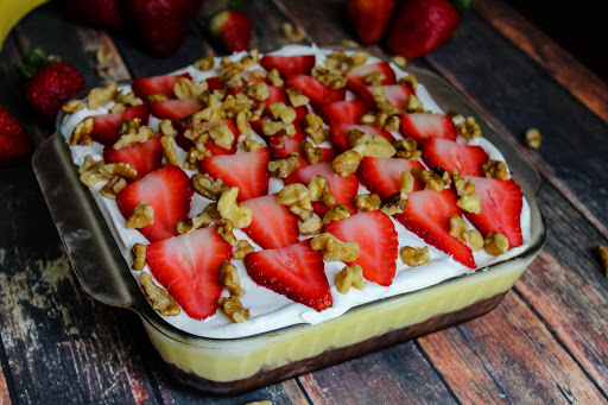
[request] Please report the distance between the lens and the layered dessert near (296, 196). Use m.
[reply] 0.491 metres.
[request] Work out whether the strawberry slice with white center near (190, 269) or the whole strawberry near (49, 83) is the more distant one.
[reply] The whole strawberry.
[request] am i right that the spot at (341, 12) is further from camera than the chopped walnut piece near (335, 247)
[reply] Yes.
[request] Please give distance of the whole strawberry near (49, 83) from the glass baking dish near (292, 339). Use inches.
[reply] 9.4 inches.
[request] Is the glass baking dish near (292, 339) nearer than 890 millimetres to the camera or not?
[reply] Yes.
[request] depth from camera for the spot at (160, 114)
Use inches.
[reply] 21.4 inches.
